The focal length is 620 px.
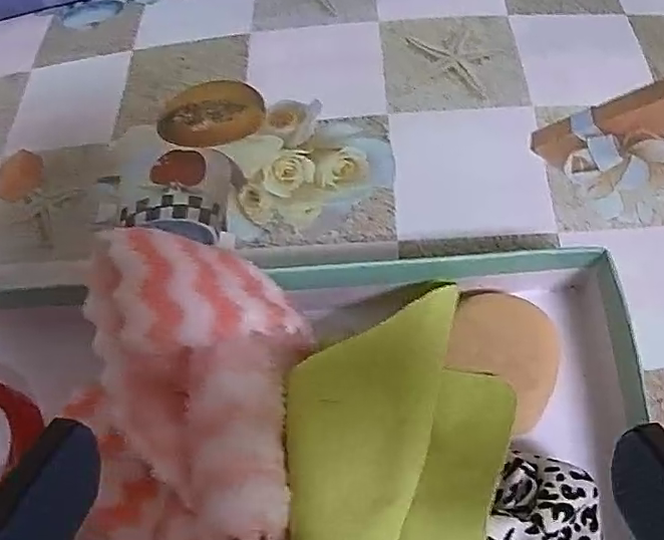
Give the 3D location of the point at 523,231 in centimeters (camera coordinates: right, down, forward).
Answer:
(7.6, -1.5, 23.8)

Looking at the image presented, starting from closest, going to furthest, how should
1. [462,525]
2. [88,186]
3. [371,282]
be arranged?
[462,525] → [371,282] → [88,186]

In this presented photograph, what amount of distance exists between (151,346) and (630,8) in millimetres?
286

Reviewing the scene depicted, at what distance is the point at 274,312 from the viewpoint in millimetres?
189

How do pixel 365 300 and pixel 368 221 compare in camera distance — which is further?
pixel 368 221

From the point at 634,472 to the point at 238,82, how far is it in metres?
0.248

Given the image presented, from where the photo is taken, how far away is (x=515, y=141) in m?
0.254

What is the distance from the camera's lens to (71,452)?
0.094 meters

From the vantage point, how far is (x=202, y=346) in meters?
0.172

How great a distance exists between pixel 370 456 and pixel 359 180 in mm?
122

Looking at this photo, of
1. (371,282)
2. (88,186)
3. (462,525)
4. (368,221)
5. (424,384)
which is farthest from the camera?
(88,186)

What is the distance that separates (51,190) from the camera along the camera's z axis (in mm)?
272

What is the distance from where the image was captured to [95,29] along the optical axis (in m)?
0.316

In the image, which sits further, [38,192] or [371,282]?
[38,192]

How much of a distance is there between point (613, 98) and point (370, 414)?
186 millimetres

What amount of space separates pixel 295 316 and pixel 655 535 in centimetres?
13.3

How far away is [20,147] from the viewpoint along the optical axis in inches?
11.29

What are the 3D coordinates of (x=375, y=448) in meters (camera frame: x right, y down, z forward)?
(0.013, 0.052, 0.175)

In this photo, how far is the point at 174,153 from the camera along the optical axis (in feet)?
0.892

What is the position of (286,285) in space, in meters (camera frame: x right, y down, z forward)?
(-0.016, 0.006, 0.216)

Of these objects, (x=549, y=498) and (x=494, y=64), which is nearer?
(x=549, y=498)

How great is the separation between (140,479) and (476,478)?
0.103 m

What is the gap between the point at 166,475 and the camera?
0.550ft
